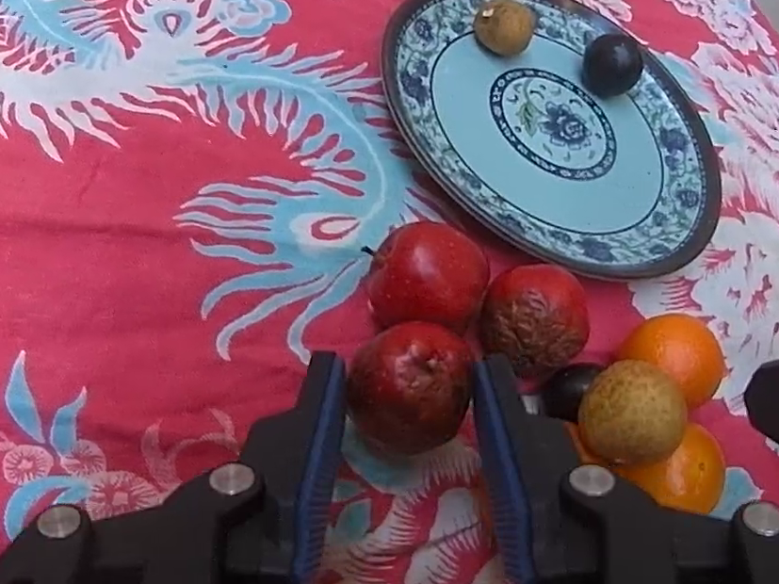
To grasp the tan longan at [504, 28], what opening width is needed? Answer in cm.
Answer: 2.5 cm
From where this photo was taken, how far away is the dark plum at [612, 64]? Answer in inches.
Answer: 8.8 in
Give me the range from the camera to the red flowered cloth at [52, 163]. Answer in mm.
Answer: 153 mm
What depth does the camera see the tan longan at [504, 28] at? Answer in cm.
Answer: 21.6 cm
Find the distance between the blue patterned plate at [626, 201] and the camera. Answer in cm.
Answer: 20.8 cm
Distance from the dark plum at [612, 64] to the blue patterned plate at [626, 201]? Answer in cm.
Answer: 6.0 cm
